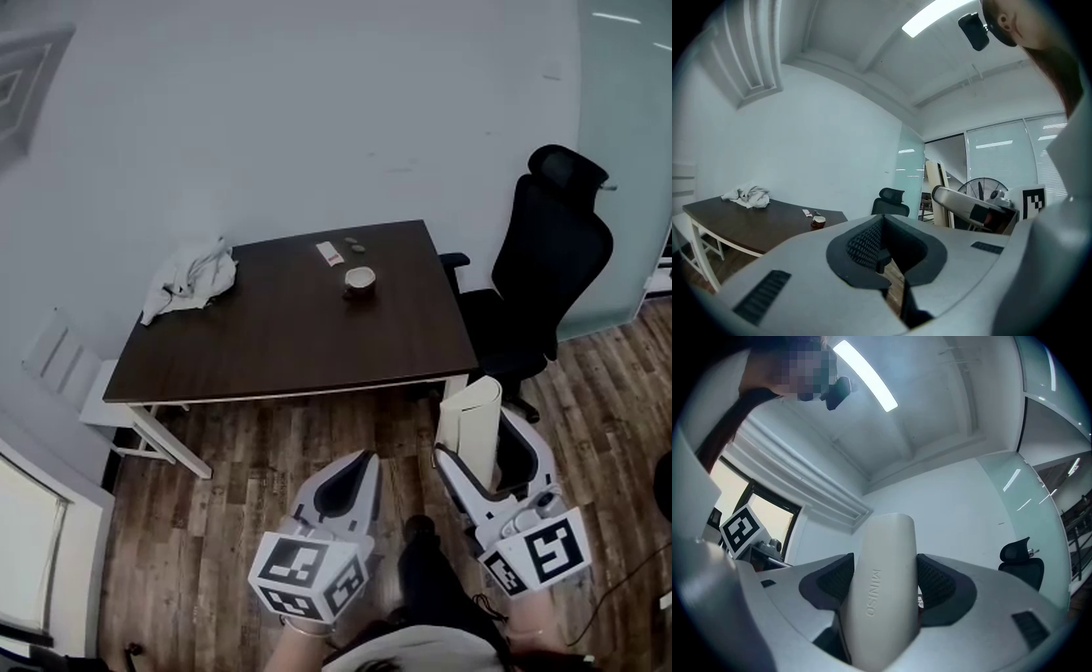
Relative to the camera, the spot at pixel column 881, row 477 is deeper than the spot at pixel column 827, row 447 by 0.80 m.
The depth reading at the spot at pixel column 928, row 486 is 1.65 m.
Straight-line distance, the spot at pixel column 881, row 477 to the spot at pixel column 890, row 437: 1.09 m.
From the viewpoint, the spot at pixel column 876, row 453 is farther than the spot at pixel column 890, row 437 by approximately 0.36 m.
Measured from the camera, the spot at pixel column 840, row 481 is 2.17 m away.
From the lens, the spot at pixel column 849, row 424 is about 1.85 m away.
